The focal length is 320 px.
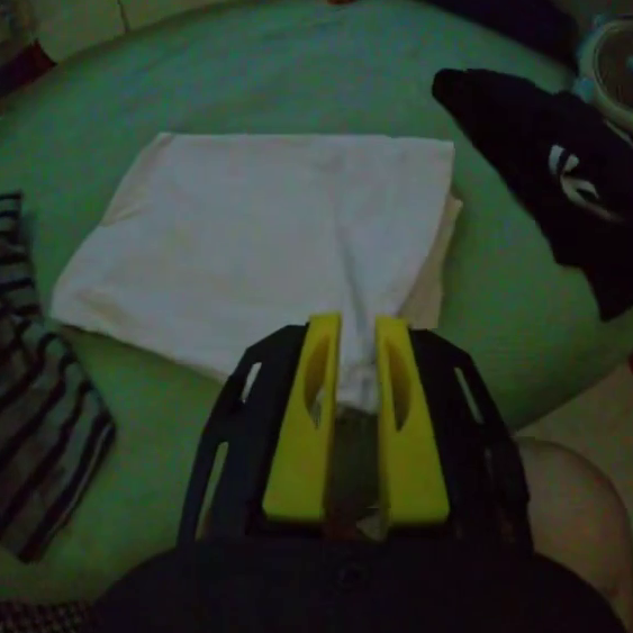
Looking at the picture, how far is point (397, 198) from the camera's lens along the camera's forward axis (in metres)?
0.381

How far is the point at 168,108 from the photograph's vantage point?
55.0 cm

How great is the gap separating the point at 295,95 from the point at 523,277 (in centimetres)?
51.7

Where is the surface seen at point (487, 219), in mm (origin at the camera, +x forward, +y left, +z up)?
(378, -228, 136)

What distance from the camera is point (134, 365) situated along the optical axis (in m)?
0.327

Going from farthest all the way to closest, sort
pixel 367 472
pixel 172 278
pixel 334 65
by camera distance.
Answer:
1. pixel 334 65
2. pixel 172 278
3. pixel 367 472

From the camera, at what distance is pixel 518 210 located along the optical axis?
1.257 ft

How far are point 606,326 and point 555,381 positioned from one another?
12.7 centimetres

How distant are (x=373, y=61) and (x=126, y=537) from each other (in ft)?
3.137

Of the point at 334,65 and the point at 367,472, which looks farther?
the point at 334,65

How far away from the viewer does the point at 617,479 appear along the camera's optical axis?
74.6 cm

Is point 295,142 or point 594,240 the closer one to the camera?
point 594,240

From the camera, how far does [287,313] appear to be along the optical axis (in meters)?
0.334

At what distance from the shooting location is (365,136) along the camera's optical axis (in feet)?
1.450

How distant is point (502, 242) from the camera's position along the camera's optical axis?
36.3 centimetres

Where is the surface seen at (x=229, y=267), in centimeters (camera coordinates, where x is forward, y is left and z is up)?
(36.7, 10.3, 5.9)

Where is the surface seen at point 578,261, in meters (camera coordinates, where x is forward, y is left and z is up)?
(0.333, -0.354, 0.084)

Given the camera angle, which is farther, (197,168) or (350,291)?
(197,168)

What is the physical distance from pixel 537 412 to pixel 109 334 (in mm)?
546

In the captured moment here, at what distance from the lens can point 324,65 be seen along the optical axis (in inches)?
23.06

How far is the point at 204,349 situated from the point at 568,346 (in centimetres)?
44.5

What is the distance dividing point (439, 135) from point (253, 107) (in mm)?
336

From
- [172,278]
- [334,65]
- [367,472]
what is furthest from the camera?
[334,65]
